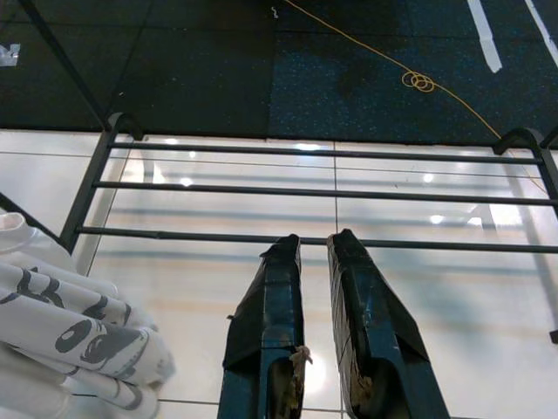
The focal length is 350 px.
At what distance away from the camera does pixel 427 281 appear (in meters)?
0.749

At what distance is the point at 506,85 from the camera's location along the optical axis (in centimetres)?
101.7

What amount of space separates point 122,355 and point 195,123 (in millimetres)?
624

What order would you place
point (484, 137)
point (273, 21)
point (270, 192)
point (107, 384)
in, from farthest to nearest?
1. point (273, 21)
2. point (484, 137)
3. point (270, 192)
4. point (107, 384)

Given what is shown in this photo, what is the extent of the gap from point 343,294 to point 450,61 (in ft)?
3.947

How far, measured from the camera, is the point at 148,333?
0.569m

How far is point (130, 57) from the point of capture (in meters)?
1.081

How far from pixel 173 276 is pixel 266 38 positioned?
79.8cm

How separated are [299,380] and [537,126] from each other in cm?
114.3

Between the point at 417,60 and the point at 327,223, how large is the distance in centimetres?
62.5

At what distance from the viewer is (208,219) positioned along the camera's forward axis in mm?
822

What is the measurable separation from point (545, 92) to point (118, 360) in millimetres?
1242

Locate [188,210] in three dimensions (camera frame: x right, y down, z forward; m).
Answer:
(-0.216, 0.012, 0.835)

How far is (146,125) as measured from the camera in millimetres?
953

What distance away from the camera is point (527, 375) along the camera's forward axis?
25.91 inches

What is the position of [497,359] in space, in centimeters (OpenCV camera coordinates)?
(41.9, 29.5, 67.2)

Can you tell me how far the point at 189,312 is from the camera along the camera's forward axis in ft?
2.331

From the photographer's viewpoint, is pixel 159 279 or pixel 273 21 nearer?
pixel 159 279

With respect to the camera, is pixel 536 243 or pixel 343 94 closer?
pixel 536 243

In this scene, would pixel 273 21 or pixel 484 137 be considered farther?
pixel 273 21

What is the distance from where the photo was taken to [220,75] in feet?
3.410

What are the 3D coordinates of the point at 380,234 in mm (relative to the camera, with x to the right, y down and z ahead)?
(231, 65, 804)

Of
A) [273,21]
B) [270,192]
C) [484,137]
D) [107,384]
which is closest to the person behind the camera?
[107,384]
